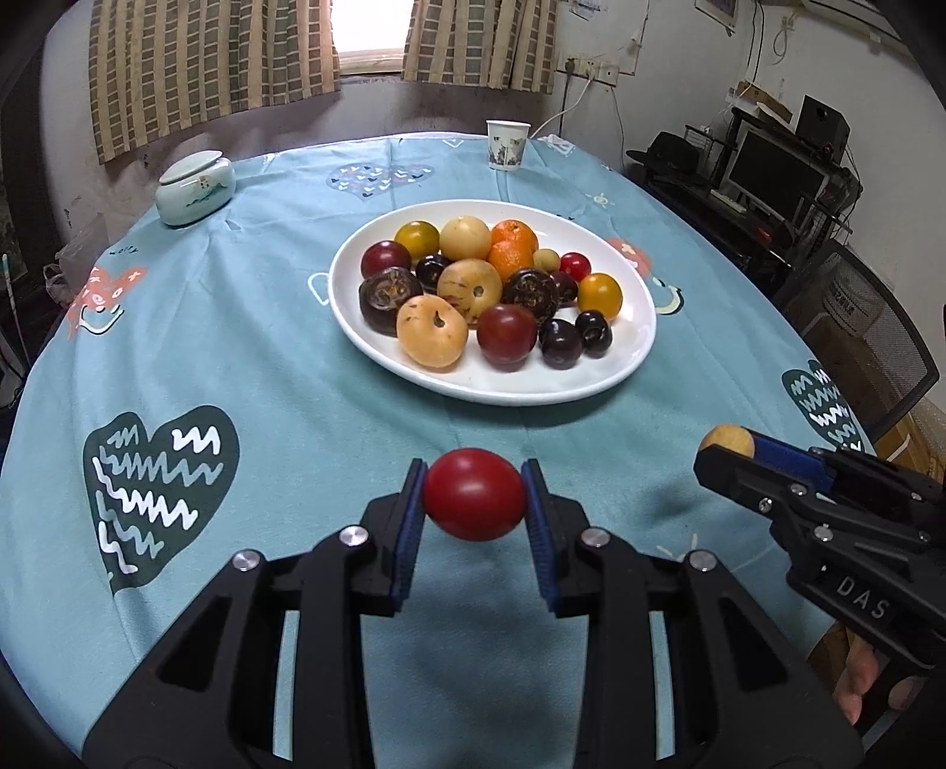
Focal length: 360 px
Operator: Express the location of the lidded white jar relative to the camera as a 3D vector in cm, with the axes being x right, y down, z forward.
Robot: [-38.4, -26.0, 34.3]
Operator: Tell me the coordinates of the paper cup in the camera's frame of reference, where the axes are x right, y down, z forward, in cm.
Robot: [5.4, -36.7, 49.6]
